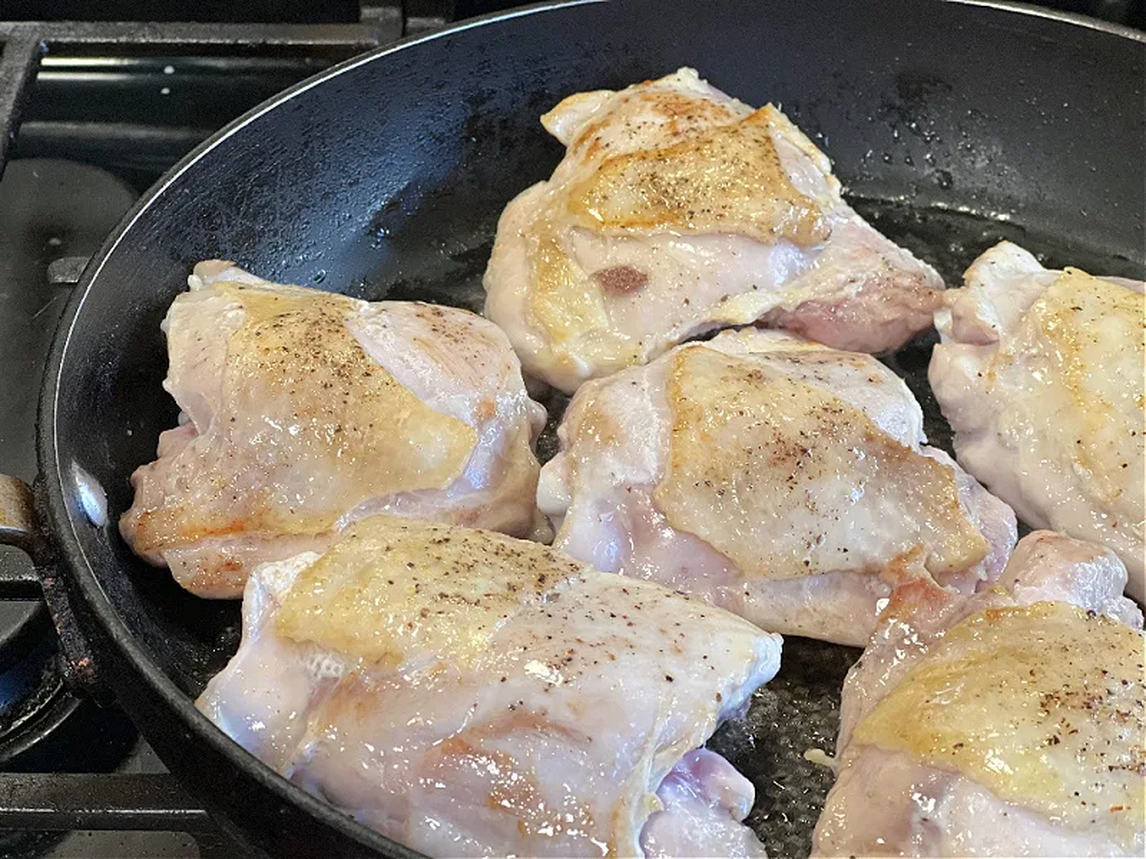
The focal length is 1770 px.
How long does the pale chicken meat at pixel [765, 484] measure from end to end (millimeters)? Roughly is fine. about 115 mm
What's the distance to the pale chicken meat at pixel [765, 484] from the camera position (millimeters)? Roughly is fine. about 435 mm
